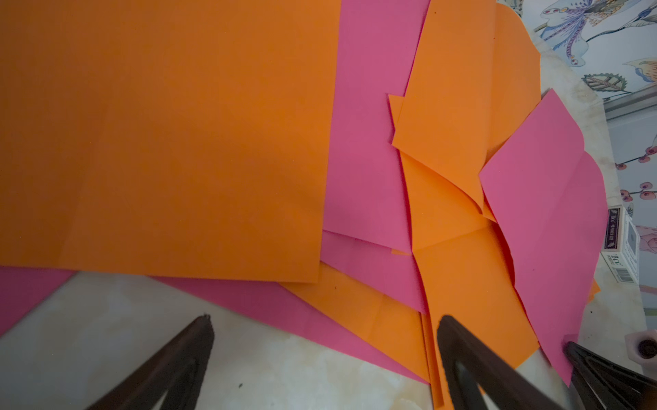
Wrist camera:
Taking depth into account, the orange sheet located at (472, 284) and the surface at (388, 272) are 3.3 inches apart.
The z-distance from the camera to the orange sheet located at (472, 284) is 7.1 inches.
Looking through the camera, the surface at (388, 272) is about 5.8 inches away.
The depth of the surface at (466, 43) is 9.2 inches.
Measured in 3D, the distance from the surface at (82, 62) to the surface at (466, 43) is 11.6 inches.
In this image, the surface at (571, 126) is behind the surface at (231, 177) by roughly 7.9 inches.
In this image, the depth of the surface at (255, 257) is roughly 4.4 inches.
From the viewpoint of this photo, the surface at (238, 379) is 4.1 inches away.
